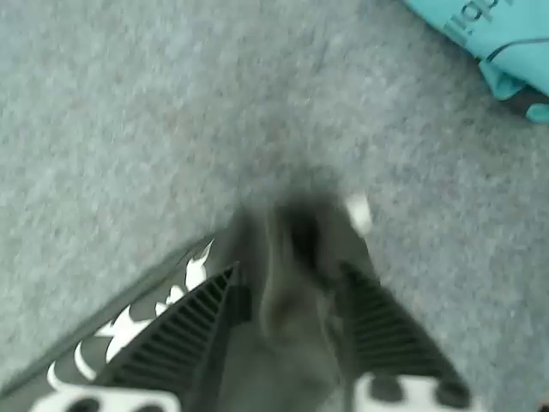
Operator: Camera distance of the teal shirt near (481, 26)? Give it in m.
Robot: 0.25 m.
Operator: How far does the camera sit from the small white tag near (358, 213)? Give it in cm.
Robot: 26 cm.
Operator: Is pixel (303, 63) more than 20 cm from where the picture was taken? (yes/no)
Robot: Yes.
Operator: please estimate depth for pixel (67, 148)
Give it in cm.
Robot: 29 cm.
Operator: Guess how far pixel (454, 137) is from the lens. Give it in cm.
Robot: 26 cm.
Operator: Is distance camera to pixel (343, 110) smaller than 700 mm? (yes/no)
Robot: Yes.
